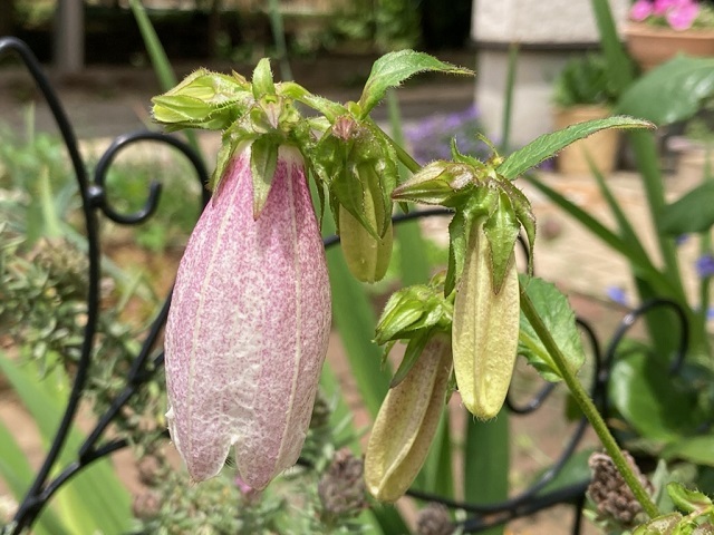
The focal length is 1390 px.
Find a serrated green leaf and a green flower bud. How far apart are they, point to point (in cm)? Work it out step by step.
Serrated green leaf: at (560, 143), depth ≈ 23.1 cm
Green flower bud: at (485, 327), depth ≈ 22.8 cm
Gap across the image ≈ 3.3 cm
Depth gap = 23.1 − 22.8 = 0.3 cm
Total distance = √(gap across the image² + depth gap²) = √(3.3² + 0.3²) = 3.3 cm
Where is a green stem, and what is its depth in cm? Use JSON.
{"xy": [588, 406], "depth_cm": 24.4}
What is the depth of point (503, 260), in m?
0.224
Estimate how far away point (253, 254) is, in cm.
22.5
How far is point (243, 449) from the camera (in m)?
0.224
